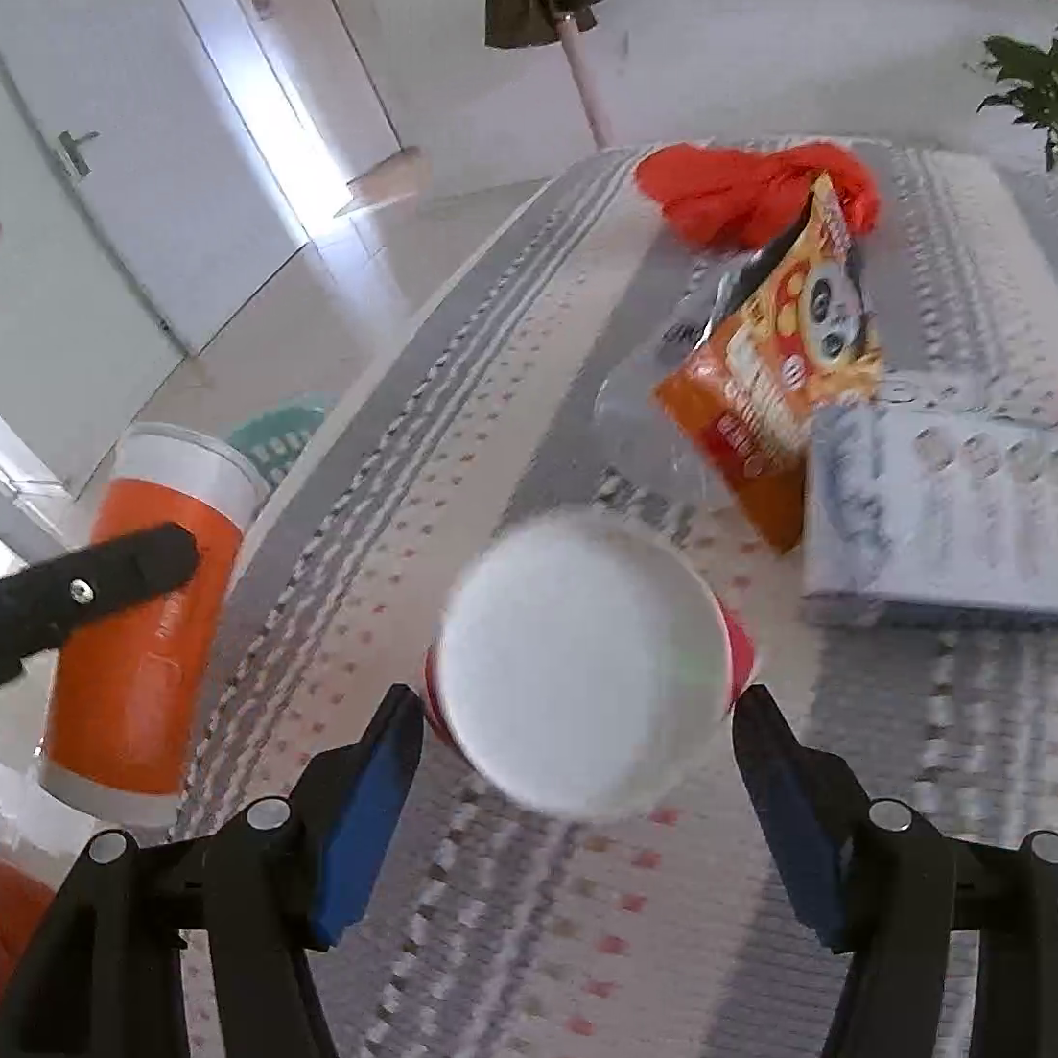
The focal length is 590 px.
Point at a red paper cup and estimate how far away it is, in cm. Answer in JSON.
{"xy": [581, 666], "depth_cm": 10.1}
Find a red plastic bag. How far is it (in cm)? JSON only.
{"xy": [759, 191], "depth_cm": 26.3}
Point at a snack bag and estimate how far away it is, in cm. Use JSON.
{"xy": [787, 354], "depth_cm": 16.9}
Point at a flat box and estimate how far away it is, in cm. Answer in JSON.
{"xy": [1008, 527], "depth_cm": 12.6}
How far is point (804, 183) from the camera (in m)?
0.258
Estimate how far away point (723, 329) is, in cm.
15.4
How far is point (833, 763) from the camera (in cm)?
8.4
